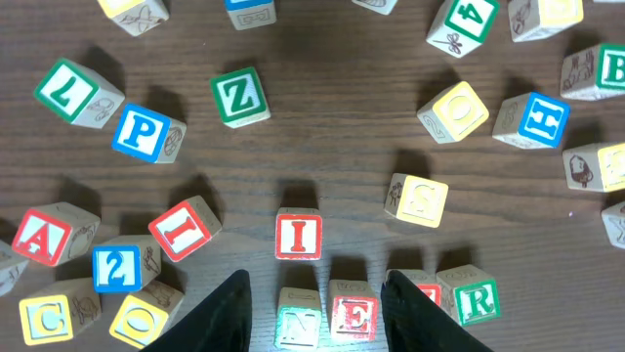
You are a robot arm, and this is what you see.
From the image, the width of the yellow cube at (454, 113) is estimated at 3.9 cm.
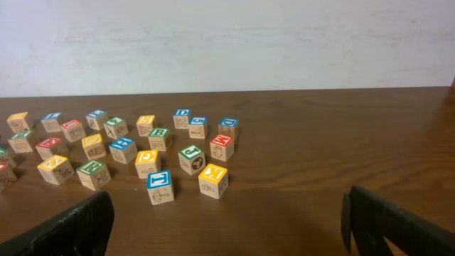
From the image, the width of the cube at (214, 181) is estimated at 4.1 cm.
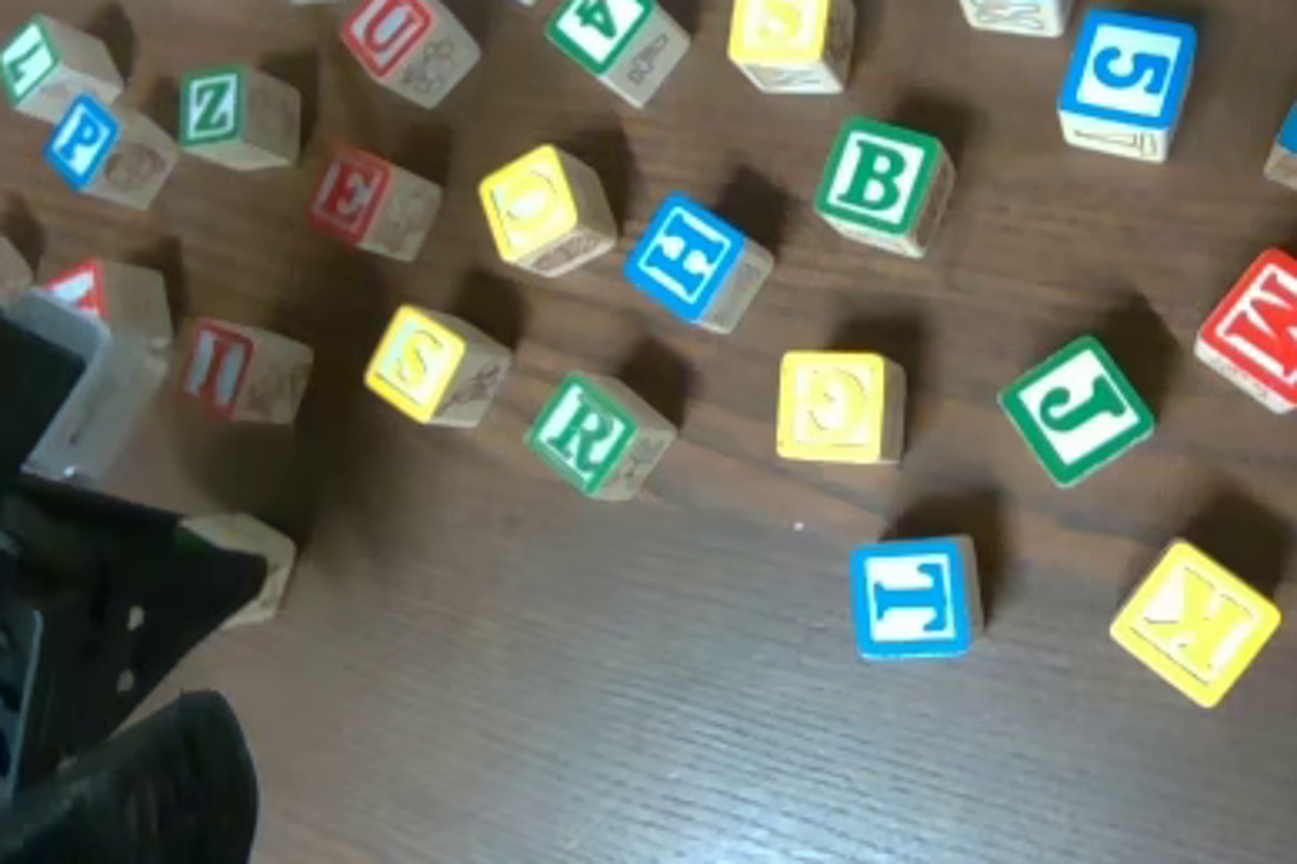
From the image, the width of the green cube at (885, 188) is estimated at 3.6 cm.
